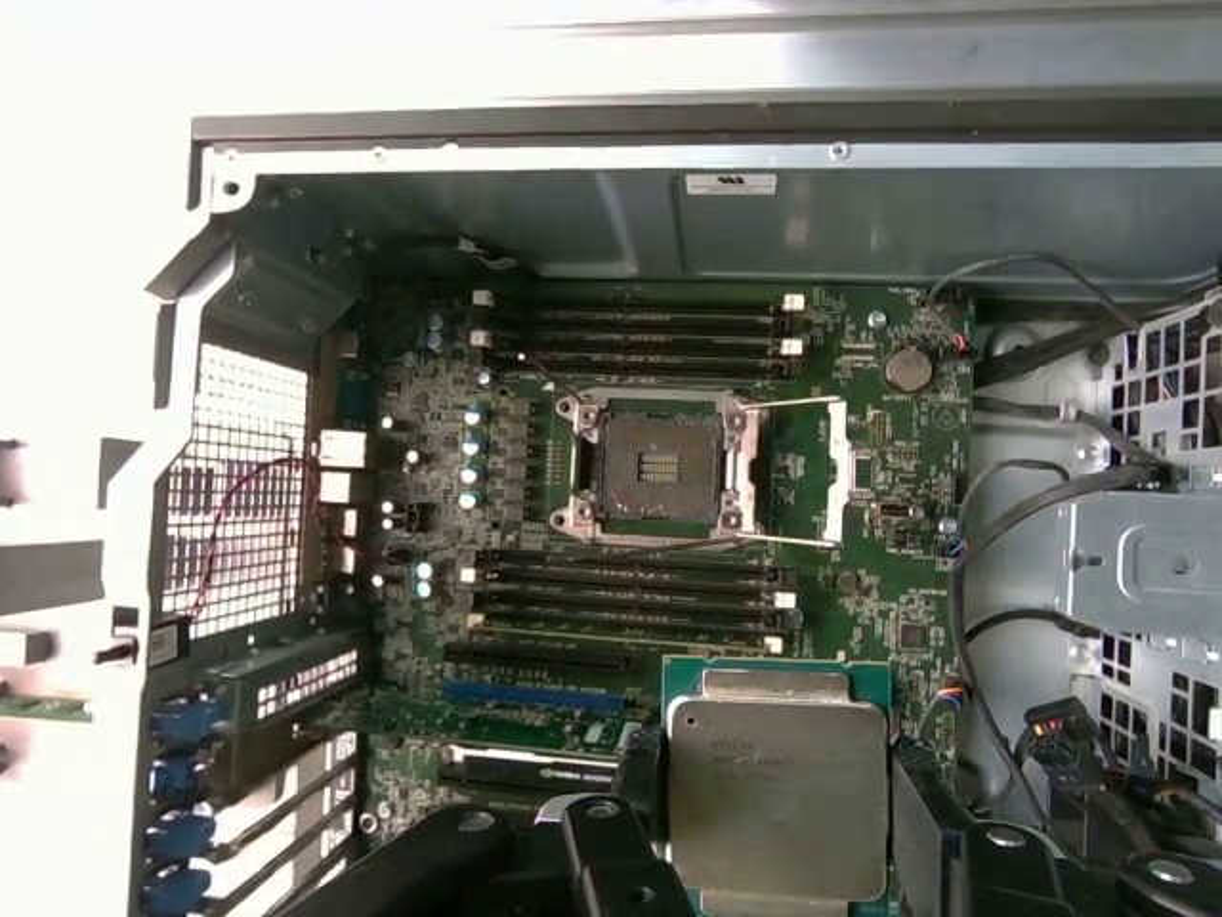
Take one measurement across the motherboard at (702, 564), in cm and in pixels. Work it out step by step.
True span ≈ 28.5 cm
Edges: (350, 559), (948, 568)
Span in the image = √((948 − 350)² + (568 − 559)²) = 598 px
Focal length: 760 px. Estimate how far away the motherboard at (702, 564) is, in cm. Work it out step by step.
Depth = focal length × true span / span in the image = 760 × 28.5 / 598 = 36.2 cm
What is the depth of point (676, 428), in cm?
36.3
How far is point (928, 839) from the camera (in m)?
0.118
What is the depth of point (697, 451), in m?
0.361
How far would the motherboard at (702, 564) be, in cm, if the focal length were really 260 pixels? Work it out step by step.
Depth = focal length × true span / span in the image = 260 × 28.5 / 598 = 12.4 cm
